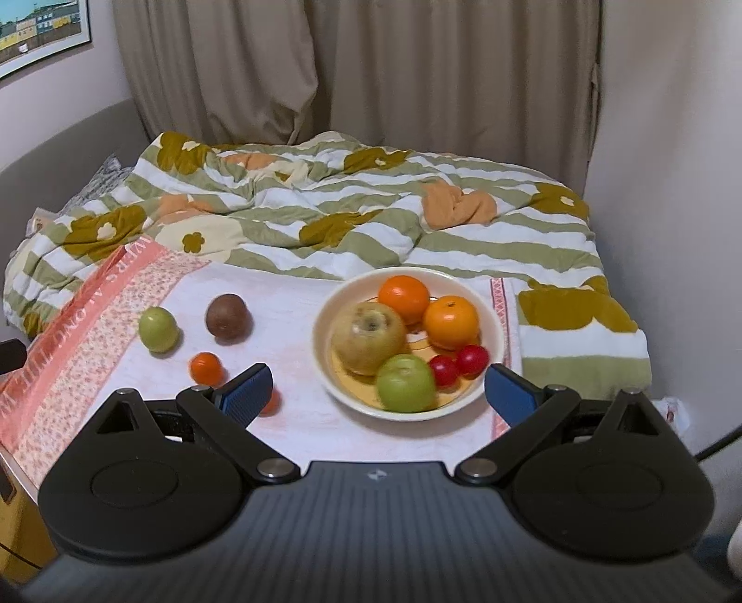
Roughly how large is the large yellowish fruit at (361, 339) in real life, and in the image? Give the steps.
Physical size ≈ 6.9 cm
Opposite edges: (339, 359), (394, 311)
Apparent size = √((394 - 339)² + (359 - 311)²) = 73 px
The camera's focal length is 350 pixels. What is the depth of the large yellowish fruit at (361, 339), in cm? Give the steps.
Distance = focal length · physical size / apparent size = 350 · 6.9 / 73 = 33.1 cm
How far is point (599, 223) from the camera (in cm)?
102.3
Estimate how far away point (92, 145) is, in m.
1.088
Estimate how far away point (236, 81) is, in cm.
119.6
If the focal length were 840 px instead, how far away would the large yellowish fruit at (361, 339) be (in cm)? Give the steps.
Distance = focal length · physical size / apparent size = 840 · 6.9 / 73 = 79.4 cm
